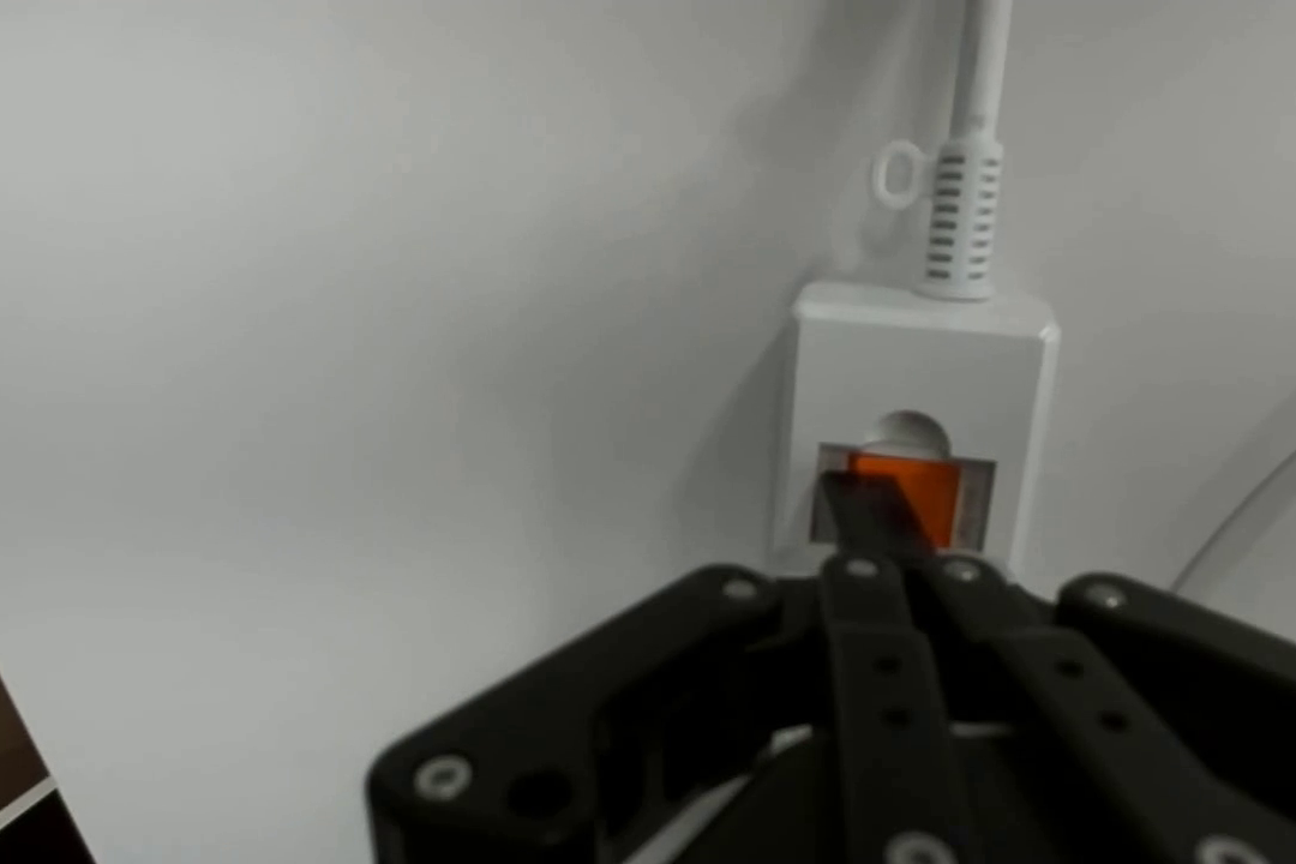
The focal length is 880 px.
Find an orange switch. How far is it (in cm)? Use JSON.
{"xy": [925, 478], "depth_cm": 16.5}
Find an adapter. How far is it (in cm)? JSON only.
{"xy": [921, 370], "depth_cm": 15.9}
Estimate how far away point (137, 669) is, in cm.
28.3
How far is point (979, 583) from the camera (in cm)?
12.5
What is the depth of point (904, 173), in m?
0.175
